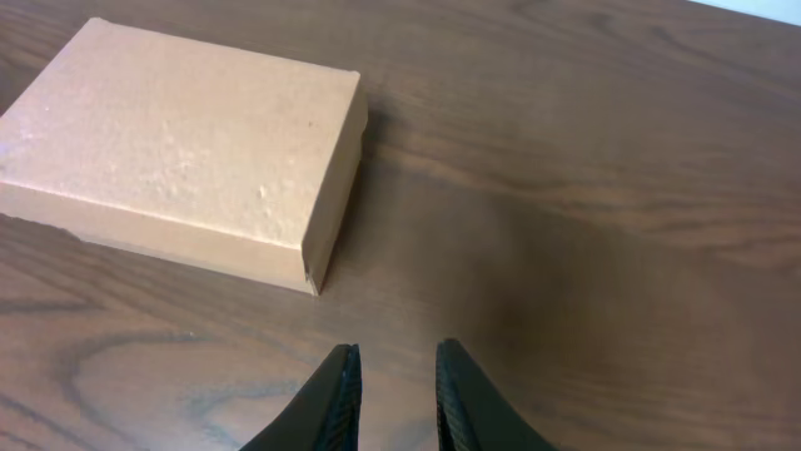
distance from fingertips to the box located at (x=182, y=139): 21 cm
